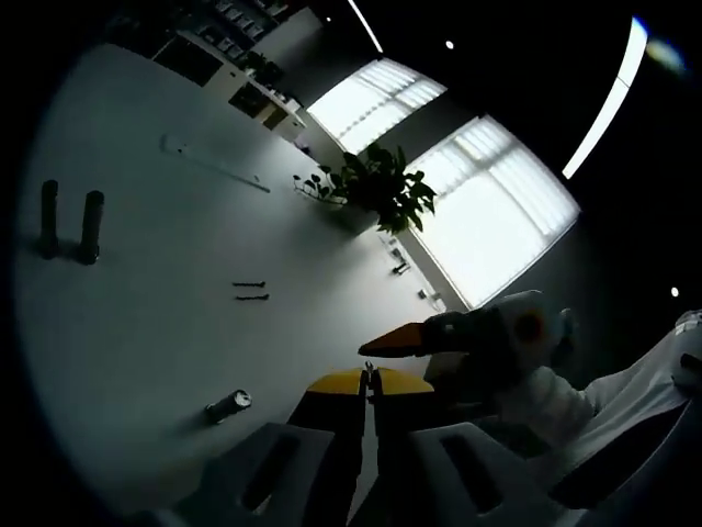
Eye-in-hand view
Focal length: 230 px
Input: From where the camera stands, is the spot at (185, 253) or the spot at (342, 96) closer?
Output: The spot at (185, 253).
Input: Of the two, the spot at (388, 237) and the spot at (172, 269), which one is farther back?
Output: The spot at (388, 237).
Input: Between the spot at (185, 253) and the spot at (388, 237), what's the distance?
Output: 59.6 in.
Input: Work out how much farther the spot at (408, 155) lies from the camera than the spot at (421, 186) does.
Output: 69.2 in.
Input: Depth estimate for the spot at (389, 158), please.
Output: 30.5 in.
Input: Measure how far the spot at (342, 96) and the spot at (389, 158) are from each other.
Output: 142.0 in.
